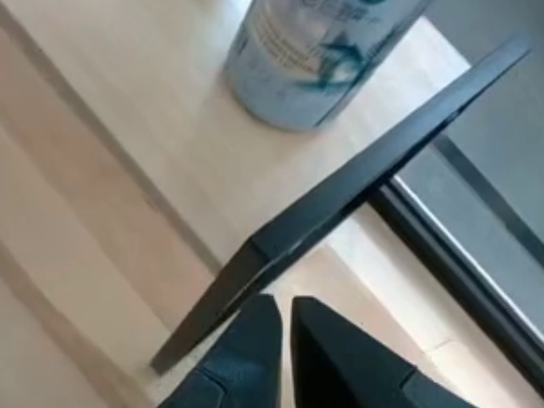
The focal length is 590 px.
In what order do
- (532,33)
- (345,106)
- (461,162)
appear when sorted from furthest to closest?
(532,33)
(461,162)
(345,106)

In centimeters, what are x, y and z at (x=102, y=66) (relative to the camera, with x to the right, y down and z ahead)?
(-6.9, -5.6, 23.9)

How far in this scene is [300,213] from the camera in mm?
202

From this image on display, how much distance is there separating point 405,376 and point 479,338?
15.08 inches

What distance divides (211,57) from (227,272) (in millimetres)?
103

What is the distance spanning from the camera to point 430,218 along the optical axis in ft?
1.452

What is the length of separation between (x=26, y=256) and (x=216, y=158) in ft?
0.532

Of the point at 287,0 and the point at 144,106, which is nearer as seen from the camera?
the point at 287,0

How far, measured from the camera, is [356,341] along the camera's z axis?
0.083 m

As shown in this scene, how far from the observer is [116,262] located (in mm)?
354

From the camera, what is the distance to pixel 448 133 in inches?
69.56

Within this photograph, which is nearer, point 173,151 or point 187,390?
point 187,390

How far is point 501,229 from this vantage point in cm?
167.1

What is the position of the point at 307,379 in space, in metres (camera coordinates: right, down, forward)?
(0.005, 0.027, 0.090)

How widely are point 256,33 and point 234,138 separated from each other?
4.5 centimetres

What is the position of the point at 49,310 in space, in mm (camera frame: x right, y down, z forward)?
(-127, 61, 327)

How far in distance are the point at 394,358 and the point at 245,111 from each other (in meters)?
0.189

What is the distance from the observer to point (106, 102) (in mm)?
231

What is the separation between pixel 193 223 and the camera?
222mm

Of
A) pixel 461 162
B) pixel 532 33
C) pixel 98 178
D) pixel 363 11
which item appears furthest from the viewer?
pixel 532 33

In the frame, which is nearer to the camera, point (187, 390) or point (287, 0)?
point (187, 390)

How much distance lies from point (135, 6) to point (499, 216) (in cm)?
159.6

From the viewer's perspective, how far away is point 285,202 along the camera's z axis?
24.2cm
